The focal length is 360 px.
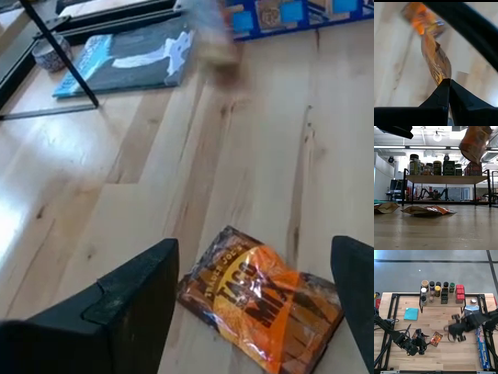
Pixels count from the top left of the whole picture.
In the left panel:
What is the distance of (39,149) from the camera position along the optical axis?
1.649 feet

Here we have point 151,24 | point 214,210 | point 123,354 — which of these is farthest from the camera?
point 151,24

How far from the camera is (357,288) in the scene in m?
0.09

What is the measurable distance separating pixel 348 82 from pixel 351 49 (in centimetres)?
6.1

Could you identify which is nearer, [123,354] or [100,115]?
[123,354]

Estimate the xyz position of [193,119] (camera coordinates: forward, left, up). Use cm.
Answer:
(43.0, -0.9, 8.2)

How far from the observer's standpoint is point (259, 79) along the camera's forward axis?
0.43 metres

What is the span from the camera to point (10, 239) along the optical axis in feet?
1.35

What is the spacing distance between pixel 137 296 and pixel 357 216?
0.26 m

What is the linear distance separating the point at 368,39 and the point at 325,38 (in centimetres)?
5.4

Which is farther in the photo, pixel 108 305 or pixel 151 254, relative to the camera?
pixel 151 254

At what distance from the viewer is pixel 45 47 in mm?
634

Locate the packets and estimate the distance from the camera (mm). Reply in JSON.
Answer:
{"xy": [265, 304], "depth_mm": 248}

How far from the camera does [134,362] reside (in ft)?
0.23

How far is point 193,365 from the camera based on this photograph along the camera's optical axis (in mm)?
257

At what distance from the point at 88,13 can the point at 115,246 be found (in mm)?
544

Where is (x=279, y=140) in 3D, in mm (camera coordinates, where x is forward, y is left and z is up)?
(363, -96, 49)

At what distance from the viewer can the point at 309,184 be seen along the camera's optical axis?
31.7 centimetres
